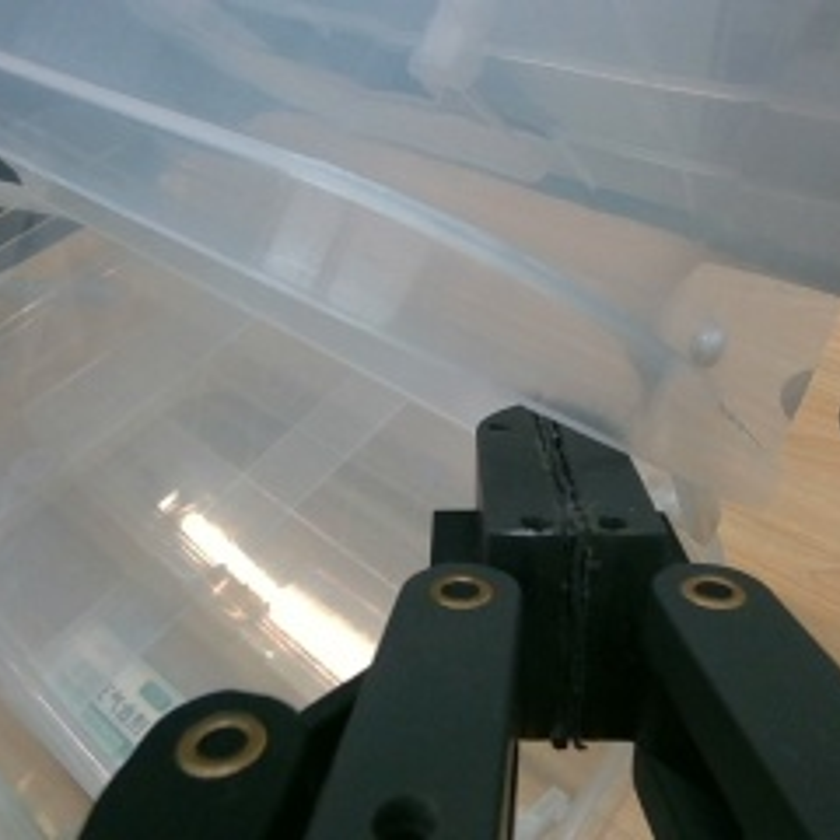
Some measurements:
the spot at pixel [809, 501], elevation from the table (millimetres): 0
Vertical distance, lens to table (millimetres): 295
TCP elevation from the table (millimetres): 208
